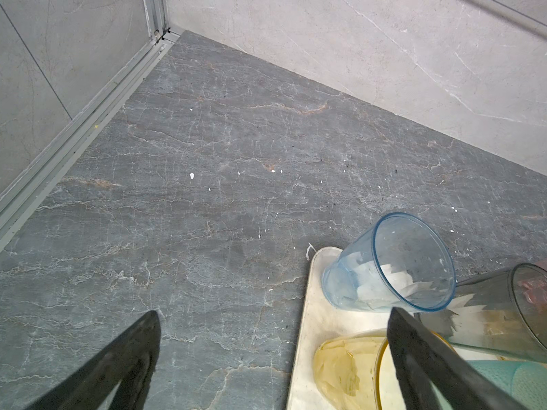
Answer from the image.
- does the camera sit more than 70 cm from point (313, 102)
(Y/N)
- N
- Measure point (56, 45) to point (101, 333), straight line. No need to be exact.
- The estimated distance from point (101, 333) to point (56, 45) is 38 cm.
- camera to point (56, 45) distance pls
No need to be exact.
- Point (56, 45) sits 33 cm from the camera.
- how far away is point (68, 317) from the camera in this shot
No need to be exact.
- Point (68, 317) lies at roughly 25 cm from the camera.
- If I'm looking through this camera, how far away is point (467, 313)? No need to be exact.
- The picture puts point (467, 313) at a depth of 26 cm.
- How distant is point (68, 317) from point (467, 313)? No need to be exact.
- The 3D distance between point (467, 313) and point (68, 317) comes to 43 cm.
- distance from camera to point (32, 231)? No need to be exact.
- From the lens, point (32, 231) is about 27 cm away.
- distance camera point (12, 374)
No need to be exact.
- The distance from the camera to point (12, 374) is 22 cm.
